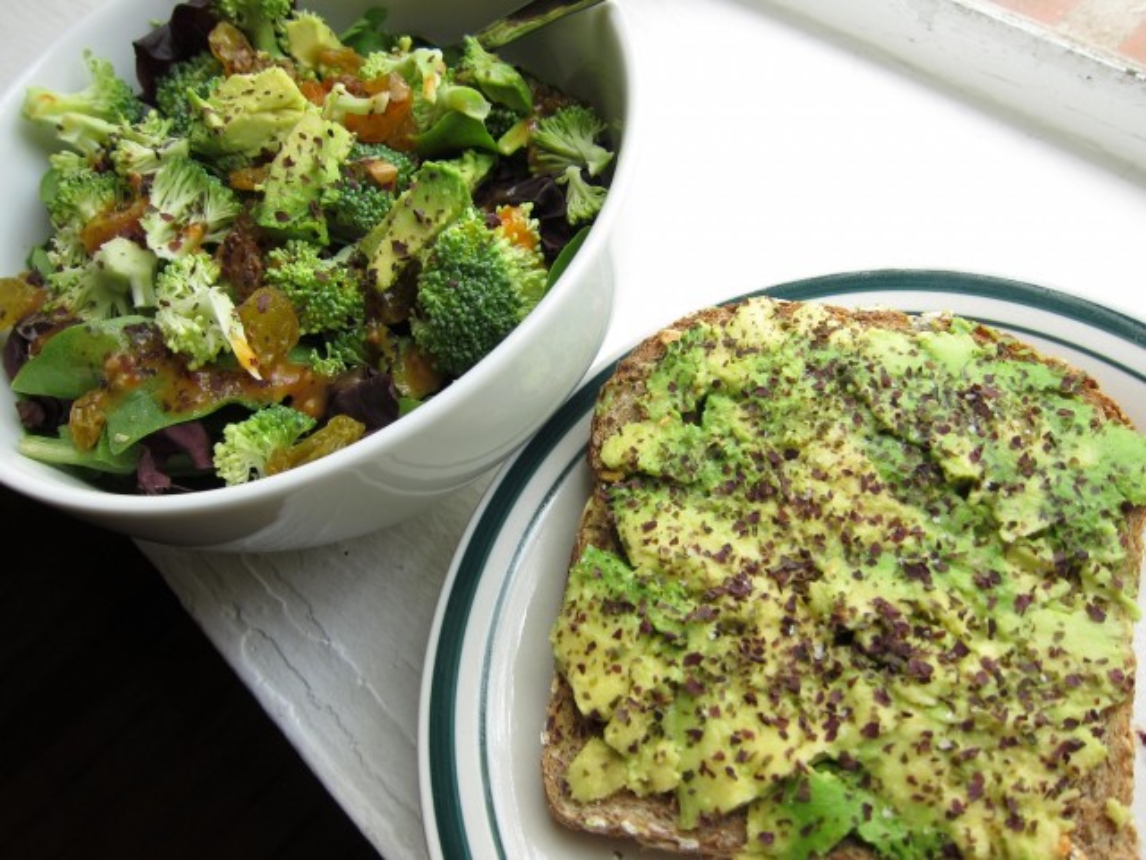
width (the broccoli floret at [473, 292]) (mm) = 34
the golden raisin at [269, 325] width (real) (mm) = 13
the slice of toast at [729, 826] width, estimated (mm) = 123
